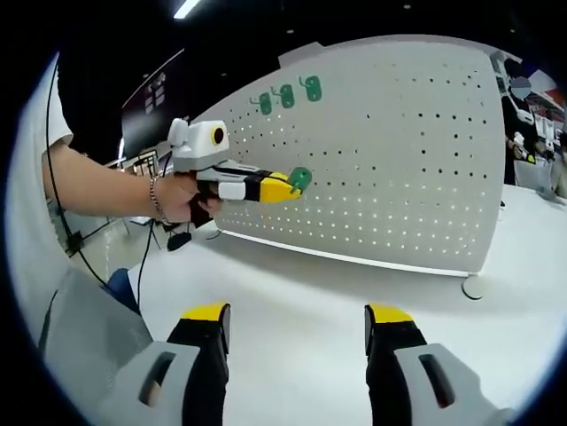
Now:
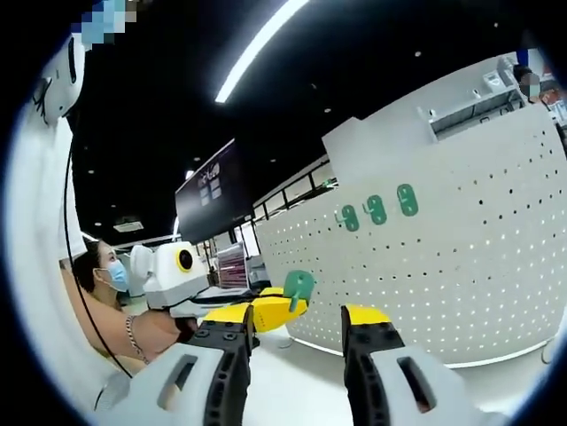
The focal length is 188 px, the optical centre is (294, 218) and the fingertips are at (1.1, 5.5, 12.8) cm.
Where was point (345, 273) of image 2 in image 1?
[261, 153]
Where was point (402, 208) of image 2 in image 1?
[308, 94]
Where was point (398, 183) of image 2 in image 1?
[307, 75]
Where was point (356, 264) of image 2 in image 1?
[269, 143]
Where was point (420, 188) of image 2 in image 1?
[328, 79]
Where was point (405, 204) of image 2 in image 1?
[311, 91]
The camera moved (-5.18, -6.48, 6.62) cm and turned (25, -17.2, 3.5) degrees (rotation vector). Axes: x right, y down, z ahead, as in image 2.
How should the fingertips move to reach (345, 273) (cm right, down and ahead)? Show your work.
In image 1: (261, 153)
Lens distortion: too large to triangulate
Depth ≈ 32.5 cm
Right of the camera ≈ 9.5 cm
Down from the camera ≈ 10.2 cm
Offset = (right, down, depth) − fingertips = (9.5, 10.2, 32.5) − (1.1, 5.5, 12.8) = (8.4, 4.7, 19.7) cm
Would the fingertips close on that exact spot? no
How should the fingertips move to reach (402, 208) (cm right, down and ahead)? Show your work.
In image 1: (308, 94)
Lens distortion: too large to triangulate
Depth ≈ 23.3 cm
Right of the camera ≈ 15.3 cm
Down from the camera ≈ -1.4 cm
Offset = (right, down, depth) − fingertips = (15.3, -1.4, 23.3) − (1.1, 5.5, 12.8) = (14.2, -6.9, 10.5) cm
Would the fingertips close on that exact spot? no
